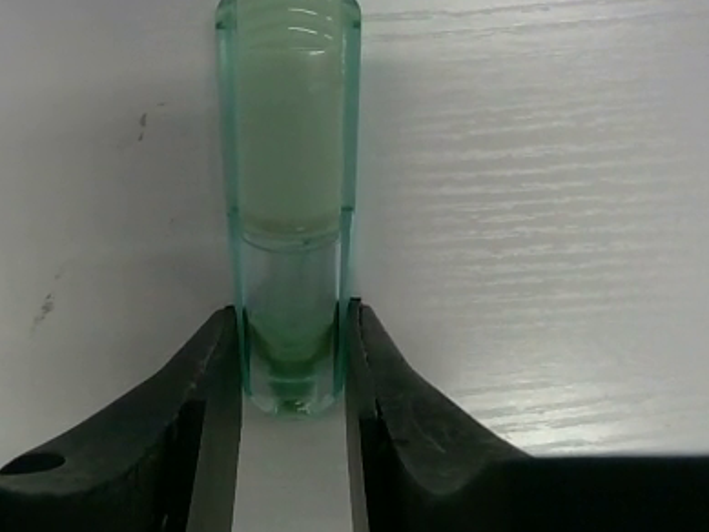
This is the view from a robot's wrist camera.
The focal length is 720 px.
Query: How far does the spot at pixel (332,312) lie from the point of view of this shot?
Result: 14.6 centimeters
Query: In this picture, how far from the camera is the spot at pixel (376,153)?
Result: 14.5 centimeters
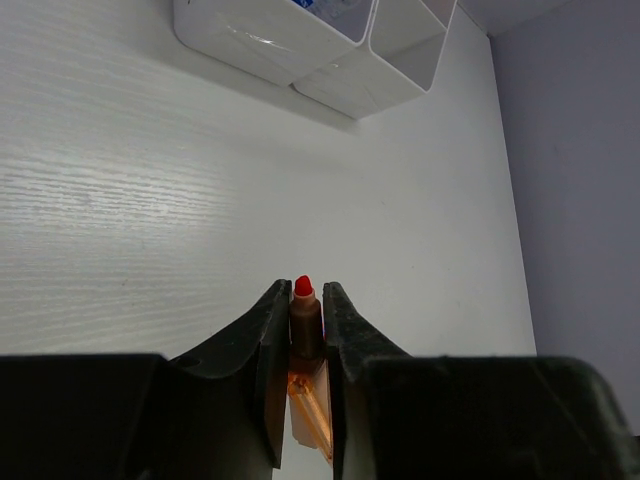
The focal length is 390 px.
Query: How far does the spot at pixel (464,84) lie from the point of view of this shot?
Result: 58.3 centimeters
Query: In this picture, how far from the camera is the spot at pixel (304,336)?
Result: 11.7 centimeters
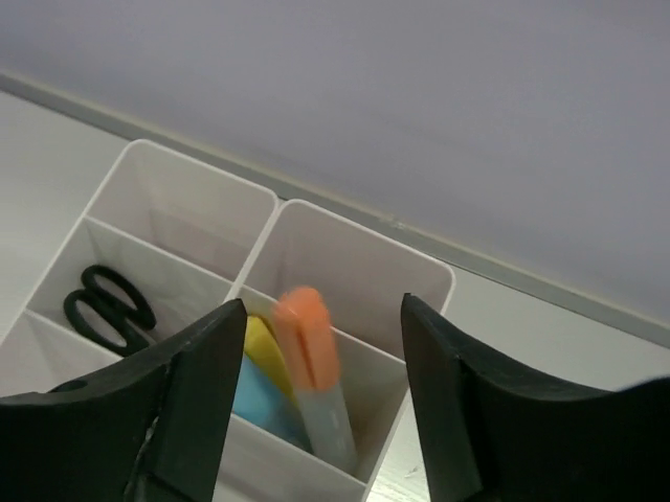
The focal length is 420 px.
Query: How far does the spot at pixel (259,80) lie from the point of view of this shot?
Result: 35.4 centimeters
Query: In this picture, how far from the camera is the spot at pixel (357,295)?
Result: 23.7 centimeters
